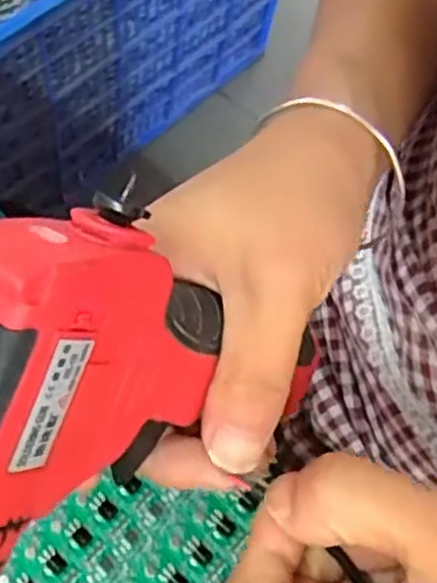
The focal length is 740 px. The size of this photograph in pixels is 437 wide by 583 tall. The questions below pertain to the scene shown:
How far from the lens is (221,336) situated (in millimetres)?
210

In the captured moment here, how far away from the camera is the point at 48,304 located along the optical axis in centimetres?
15.0

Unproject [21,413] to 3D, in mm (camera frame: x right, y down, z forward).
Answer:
(-42, 26, 157)

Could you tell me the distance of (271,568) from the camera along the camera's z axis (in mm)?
202

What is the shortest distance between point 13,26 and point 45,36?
91 millimetres

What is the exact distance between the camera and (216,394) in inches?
8.37

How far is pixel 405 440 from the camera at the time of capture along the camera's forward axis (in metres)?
0.374

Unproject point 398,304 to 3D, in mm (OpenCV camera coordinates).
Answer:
(82, 6, 351)

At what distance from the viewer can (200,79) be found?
4.005 ft

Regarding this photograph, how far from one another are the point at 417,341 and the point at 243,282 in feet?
0.523

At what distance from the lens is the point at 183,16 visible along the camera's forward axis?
3.418 ft

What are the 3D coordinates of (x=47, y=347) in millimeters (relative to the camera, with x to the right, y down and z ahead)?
(-36, 12, 155)

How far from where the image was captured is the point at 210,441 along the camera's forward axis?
0.704 feet

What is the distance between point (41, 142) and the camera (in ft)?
3.255
